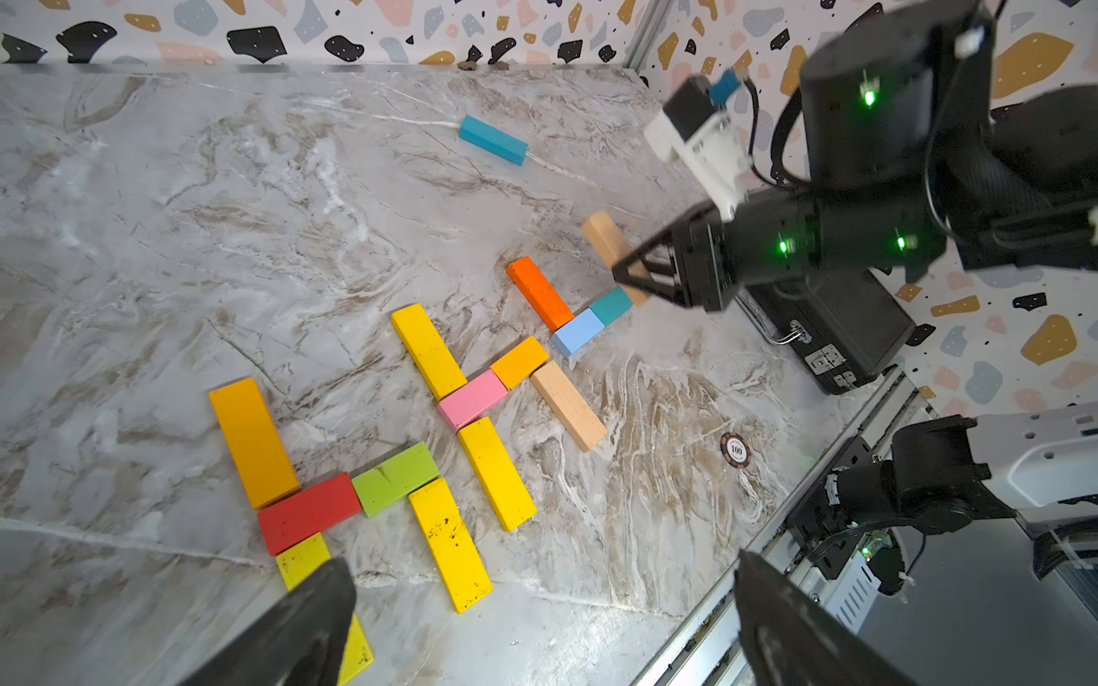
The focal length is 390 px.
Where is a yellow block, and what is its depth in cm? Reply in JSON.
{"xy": [452, 544], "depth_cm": 29.7}
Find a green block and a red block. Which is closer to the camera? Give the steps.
Green block: at (409, 470), depth: about 31.0 cm
Red block: at (322, 506), depth: about 27.8 cm
Depths: 27.8 < 31.0
Closer: red block
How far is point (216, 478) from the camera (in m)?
0.275
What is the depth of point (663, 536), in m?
0.373
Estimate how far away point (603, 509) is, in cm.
36.4
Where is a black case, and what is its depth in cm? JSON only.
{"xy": [844, 308], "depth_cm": 53.4}
